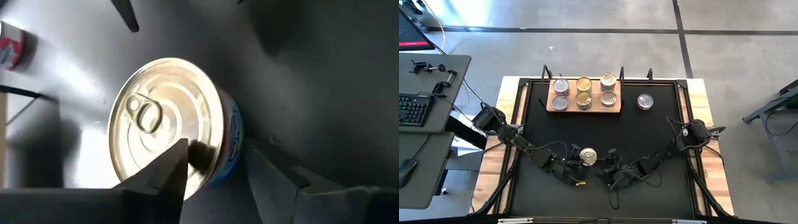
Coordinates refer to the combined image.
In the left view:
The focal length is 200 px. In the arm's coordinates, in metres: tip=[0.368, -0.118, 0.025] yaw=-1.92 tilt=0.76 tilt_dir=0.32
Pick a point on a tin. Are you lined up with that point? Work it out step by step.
Tin: pixel (171, 125)
Spot straight below the gripper: (219, 149)
Error right in the image ≈ -0.021 m
Error up in the image ≈ 0.013 m
Image right, in the arm's axes = (cos(yaw), sin(yaw)) = (cos(-1.92), sin(-1.92)) = (-0.342, -0.940)
Image up, in the arm's axes = (-sin(yaw), cos(yaw)) = (0.940, -0.342)
Move = error right × image right + error up × image up = -0.021 × (-0.342, -0.940) + 0.013 × (0.940, -0.342) = (0.019, 0.015) m
Target = tip + move = (0.368, -0.118) + (0.019, 0.015) = (0.387, -0.103) m
Distance to move = √(0.019² + 0.015²) = 0.024 m
Lined up (within 0.02 m)? 0.024 ≥ 0.02, so no
